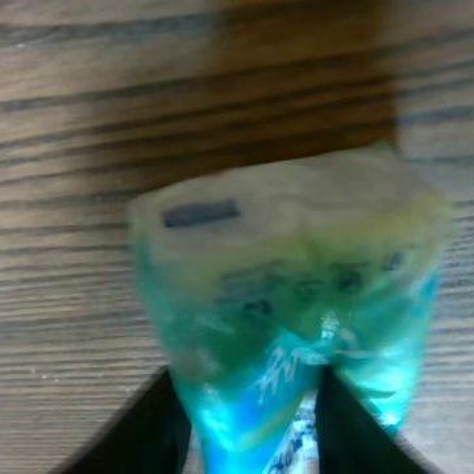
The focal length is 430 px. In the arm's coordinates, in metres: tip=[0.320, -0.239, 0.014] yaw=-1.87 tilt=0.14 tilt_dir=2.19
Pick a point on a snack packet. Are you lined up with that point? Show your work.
Snack packet: pixel (286, 248)
Where the gripper would land: (237, 389)
Gap right in the image ≈ 0.008 m
Gap up in the image ≈ 0.039 m
Image right, in the arm's axes = (cos(yaw), sin(yaw)) = (cos(-1.87), sin(-1.87)) = (-0.295, -0.956)
Image up, in the arm's axes = (-sin(yaw), cos(yaw)) = (0.956, -0.295)
Move = gap right × image right + gap up × image up = 0.008 × (-0.295, -0.956) + 0.039 × (0.956, -0.295) = (0.035, -0.019) m
Goal = tip + move = (0.320, -0.239) + (0.035, -0.019) = (0.355, -0.258) m
Length of the move = √(0.035² + (-0.019)²) = 0.040 m
Lined up (within 0.02 m)? 0.040 ≥ 0.02, so no
